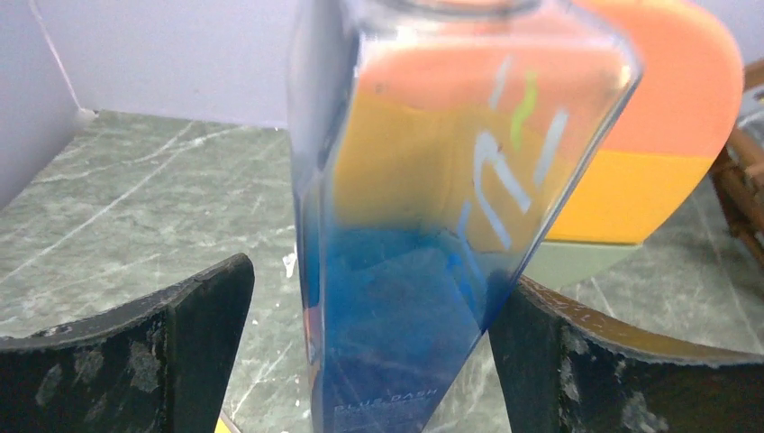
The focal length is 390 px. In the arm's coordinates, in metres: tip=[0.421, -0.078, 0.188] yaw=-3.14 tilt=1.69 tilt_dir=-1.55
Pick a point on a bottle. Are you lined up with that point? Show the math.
Bottle: at (459, 96)
Where the gripper would land if lowered vertically: (342, 424)
Gap right in the image ≈ 0.008 m
Gap up in the image ≈ -0.041 m (measured parallel to the ground, though from here the point appears above the landing spot)
Image right, in the arm's axes = (cos(yaw), sin(yaw)) = (cos(-3.14), sin(-3.14)) = (-1.000, -0.002)
Image up, in the arm's axes = (-sin(yaw), cos(yaw)) = (0.002, -1.000)
Move = gap right × image right + gap up × image up = 0.008 × (-1.000, -0.002) + (-0.041) × (0.002, -1.000) = (-0.008, 0.041) m
Target = tip + move = (0.421, -0.078) + (-0.008, 0.041) = (0.413, -0.037) m
Length of the move = √((-0.008)² + 0.041²) = 0.042 m
Lined up (within 0.02 m)? 0.042 ≥ 0.02, so no
